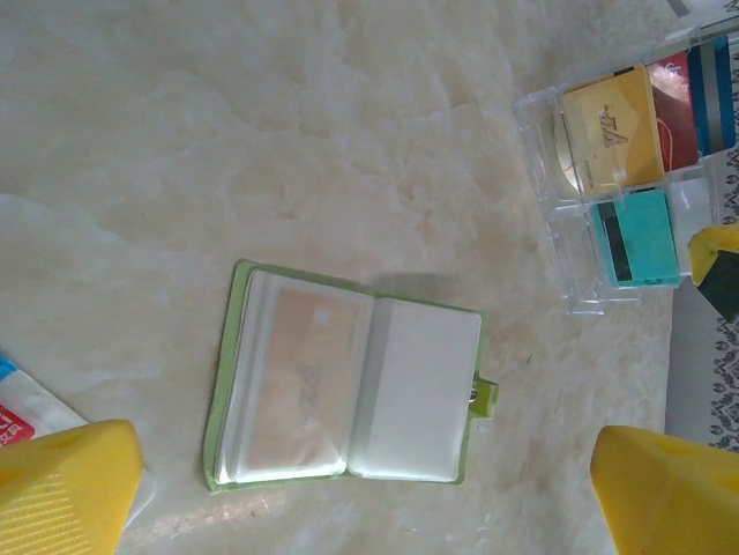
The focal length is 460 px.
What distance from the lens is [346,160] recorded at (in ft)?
0.81

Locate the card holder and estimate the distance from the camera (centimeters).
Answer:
(346, 387), 24.8 centimeters

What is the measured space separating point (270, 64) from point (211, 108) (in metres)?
0.04

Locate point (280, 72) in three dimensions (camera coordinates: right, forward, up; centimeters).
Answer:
(-3.9, 21.7, 10.0)

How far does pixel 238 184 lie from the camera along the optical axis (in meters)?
0.21

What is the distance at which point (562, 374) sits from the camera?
0.42 m

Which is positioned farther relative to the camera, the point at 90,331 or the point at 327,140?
the point at 327,140

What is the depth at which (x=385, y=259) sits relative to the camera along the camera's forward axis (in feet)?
0.88

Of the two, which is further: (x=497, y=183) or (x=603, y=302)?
(x=603, y=302)

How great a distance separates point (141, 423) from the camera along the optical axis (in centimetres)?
18.3

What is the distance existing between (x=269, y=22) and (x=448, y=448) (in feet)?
0.79

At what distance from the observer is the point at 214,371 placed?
7.96 inches

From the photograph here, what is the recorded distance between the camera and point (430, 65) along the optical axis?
0.937ft

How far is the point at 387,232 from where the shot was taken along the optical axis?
26.7cm

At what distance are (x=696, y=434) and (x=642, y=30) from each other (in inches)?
21.48

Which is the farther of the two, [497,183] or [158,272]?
[497,183]

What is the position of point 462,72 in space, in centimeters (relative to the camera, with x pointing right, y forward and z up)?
(6.8, 30.7, 14.2)

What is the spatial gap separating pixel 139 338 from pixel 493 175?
261mm
